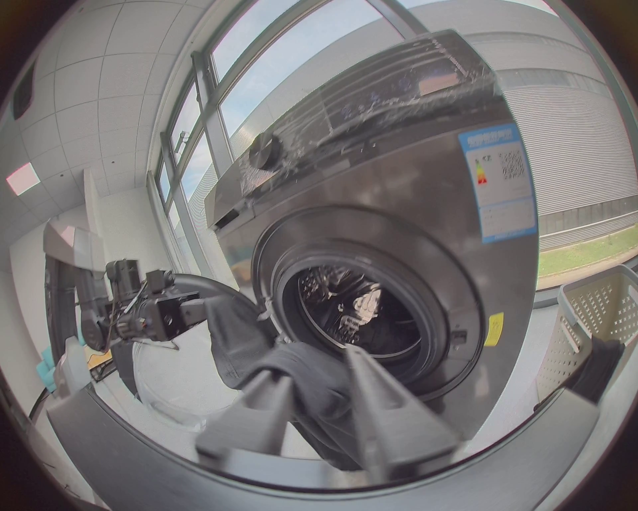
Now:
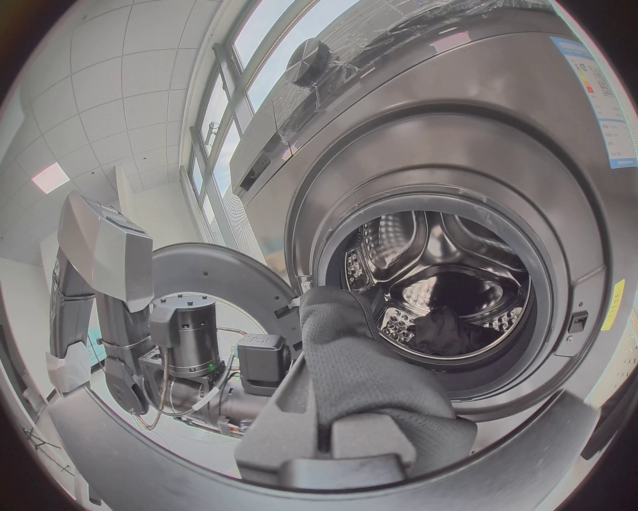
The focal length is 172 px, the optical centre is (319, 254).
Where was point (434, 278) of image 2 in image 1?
[378, 291]
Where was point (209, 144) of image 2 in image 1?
[179, 152]
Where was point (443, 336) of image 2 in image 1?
[380, 339]
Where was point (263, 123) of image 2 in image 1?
[233, 183]
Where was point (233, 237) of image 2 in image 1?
[199, 243]
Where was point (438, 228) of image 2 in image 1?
hidden
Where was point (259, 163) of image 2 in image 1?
[230, 213]
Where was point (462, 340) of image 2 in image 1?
[396, 342]
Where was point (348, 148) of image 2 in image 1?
[292, 221]
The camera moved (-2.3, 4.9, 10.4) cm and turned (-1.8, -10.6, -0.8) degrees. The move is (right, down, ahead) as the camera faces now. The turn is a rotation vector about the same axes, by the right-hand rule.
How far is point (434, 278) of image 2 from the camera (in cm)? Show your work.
Match in image 1: (378, 291)
Lens distortion: too large to triangulate
Depth ≈ 42.0 cm
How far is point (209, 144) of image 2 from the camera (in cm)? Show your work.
Match in image 1: (179, 152)
Lens distortion: too large to triangulate
Depth ≈ 183.4 cm
